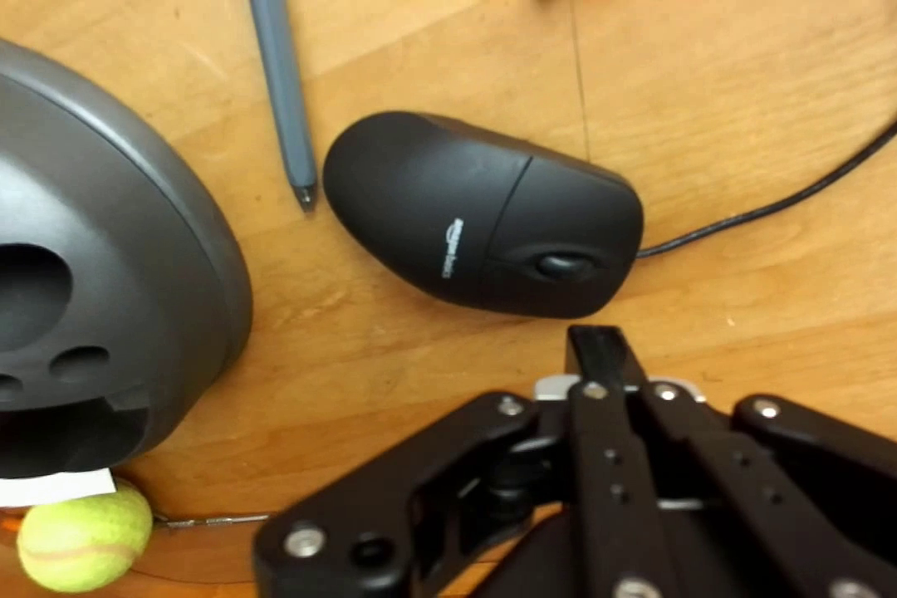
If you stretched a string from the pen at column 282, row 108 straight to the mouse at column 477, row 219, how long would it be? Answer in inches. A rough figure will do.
Roughly 3 in
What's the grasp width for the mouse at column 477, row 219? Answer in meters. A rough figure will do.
Roughly 0.06 m
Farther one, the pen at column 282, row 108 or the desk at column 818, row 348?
The desk
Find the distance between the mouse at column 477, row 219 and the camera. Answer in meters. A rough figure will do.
Roughly 0.18 m
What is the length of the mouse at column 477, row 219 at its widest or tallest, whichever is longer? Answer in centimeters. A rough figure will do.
Roughly 10 cm
